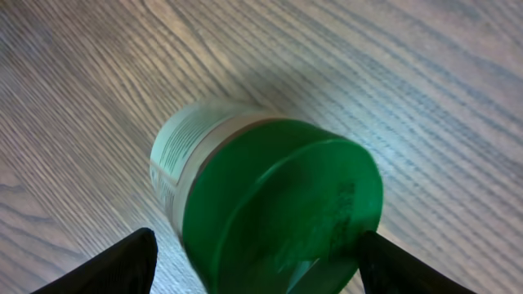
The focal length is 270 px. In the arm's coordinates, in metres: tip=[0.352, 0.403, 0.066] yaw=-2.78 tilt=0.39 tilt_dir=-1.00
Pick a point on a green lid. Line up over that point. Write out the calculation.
Green lid: at (286, 200)
Where the gripper would land: (258, 243)
Offset right in the image ~ 0.010 m
Offset up in the image ~ 0.021 m
Image right, in the arm's axes = (cos(yaw), sin(yaw)) = (cos(-2.78), sin(-2.78)) = (-0.935, -0.354)
Image up, in the arm's axes = (-sin(yaw), cos(yaw)) = (0.354, -0.935)
Move = offset right * image right + offset up * image up = 0.010 * (-0.935, -0.354) + 0.021 * (0.354, -0.935) = (-0.002, -0.023) m
Goal = tip + move = (0.352, 0.403) + (-0.002, -0.023) = (0.350, 0.380) m
Length of the move = sqrt((-0.002)**2 + (-0.023)**2) = 0.023 m
Lined up before the move (within 0.02 m)? 0.023 >= 0.02, so no
